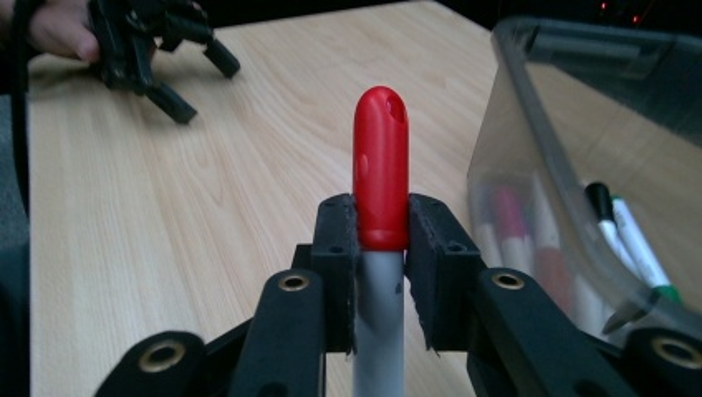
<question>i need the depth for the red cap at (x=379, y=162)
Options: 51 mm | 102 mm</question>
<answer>102 mm</answer>
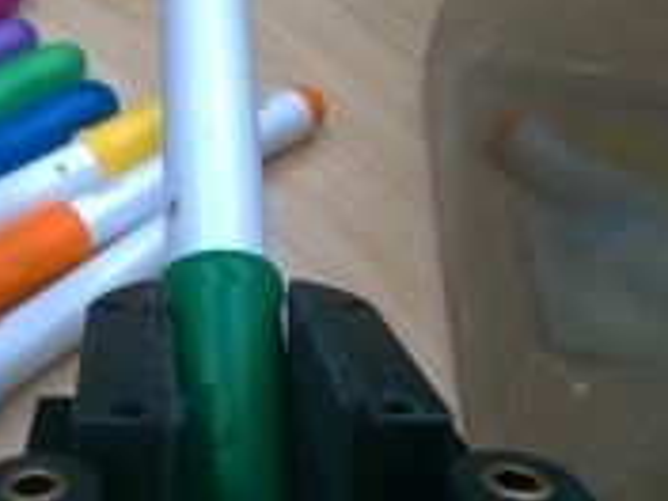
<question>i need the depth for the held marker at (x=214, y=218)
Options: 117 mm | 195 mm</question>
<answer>117 mm</answer>
